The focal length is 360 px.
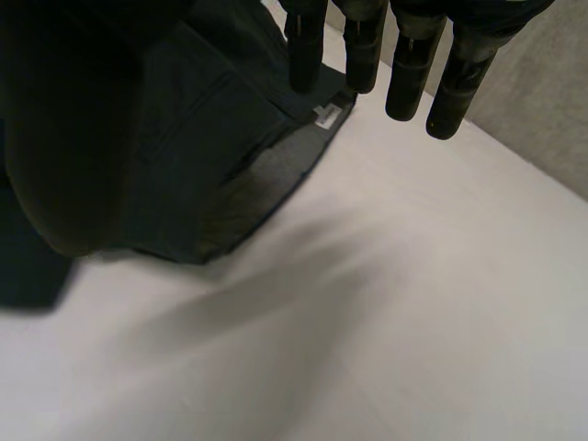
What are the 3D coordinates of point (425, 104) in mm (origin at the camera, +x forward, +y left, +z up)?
(607, -227, 191)

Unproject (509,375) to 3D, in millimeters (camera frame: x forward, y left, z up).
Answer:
(228, -139, -100)

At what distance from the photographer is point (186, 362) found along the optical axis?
176mm

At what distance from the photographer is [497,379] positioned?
222 mm

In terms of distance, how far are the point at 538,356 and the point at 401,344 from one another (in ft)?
0.366

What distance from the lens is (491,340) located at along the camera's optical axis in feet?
0.802

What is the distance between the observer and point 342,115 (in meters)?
0.459

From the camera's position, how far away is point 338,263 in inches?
9.91

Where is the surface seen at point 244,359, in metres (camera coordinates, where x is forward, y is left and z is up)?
(0.184, 0.023, -0.072)

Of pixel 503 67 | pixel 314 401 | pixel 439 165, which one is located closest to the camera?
pixel 314 401

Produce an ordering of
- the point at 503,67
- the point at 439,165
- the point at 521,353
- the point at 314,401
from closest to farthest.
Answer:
1. the point at 314,401
2. the point at 521,353
3. the point at 439,165
4. the point at 503,67

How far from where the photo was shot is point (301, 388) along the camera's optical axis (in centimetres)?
17.9

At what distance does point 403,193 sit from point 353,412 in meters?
0.235

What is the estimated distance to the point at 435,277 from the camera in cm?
27.0

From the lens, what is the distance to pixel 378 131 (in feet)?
1.542

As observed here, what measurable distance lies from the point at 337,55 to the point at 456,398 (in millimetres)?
586

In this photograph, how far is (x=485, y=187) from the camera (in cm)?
44.7

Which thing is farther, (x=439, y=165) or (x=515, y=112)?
(x=515, y=112)

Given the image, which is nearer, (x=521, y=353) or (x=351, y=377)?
(x=351, y=377)

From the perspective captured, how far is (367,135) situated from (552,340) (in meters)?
0.284

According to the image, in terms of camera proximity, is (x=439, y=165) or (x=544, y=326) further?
(x=439, y=165)

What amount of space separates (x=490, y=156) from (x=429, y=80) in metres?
0.201

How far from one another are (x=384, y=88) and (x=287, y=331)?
0.500 metres
